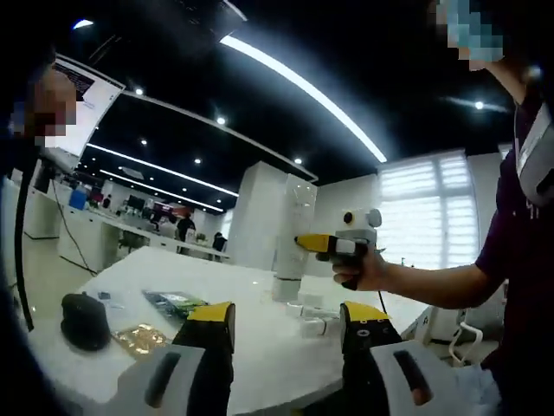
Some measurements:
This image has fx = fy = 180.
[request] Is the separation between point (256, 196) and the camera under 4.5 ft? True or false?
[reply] false
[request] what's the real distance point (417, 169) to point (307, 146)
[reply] That's roughly 6.1 ft.
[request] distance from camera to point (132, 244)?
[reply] I'd say 7.1 ft.
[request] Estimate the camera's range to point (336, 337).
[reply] Looks like 0.8 ft.
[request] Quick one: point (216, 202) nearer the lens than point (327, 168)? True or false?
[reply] false
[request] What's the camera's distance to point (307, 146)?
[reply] Somewhere near 9.2 ft.
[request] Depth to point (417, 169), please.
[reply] About 7.4 ft.
